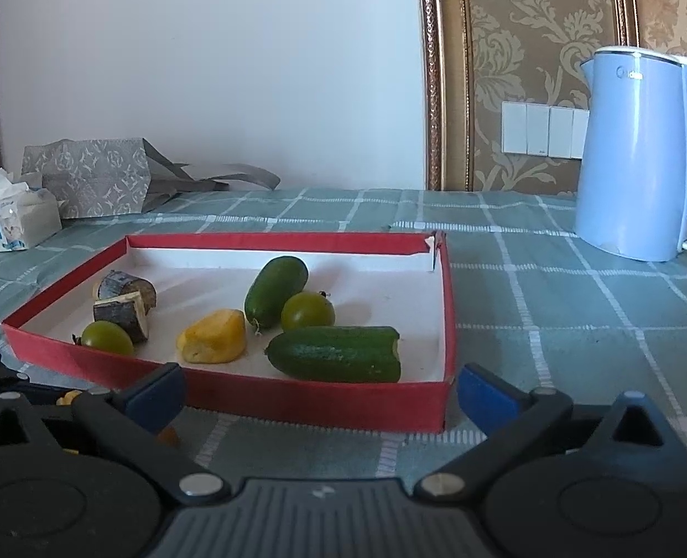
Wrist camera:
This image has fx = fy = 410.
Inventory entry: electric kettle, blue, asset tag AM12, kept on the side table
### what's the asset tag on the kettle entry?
The kettle's asset tag is AM12.

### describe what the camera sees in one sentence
A shallow red-edged box holding green and yellow vegetable-like items sits on a checked green-blue tablecloth, with a light blue kettle to the right and dark gripper jaws in front.

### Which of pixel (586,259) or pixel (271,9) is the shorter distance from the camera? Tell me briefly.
pixel (586,259)

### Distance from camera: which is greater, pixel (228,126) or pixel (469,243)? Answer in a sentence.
That's pixel (228,126).

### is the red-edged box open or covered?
The box is open at the top.

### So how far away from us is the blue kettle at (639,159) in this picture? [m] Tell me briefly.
0.348 meters, roughly.

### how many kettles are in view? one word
One

